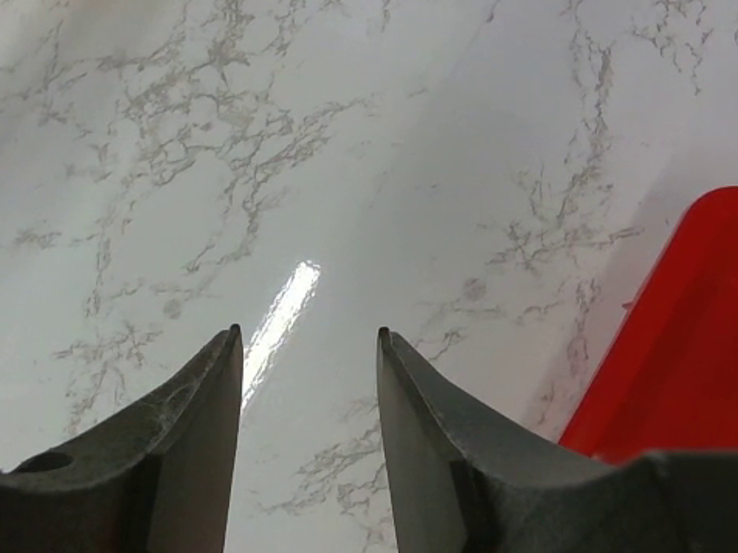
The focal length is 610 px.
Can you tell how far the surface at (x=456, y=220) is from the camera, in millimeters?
Roughly 370 mm.
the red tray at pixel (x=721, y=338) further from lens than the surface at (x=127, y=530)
Yes
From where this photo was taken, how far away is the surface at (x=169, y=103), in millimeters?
Somewhere near 413 mm.
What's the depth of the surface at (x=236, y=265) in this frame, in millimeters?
Its depth is about 390 mm.
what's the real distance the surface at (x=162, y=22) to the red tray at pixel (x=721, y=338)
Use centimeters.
About 40.9 cm.
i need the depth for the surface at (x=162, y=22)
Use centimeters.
I'd estimate 42.3 cm.
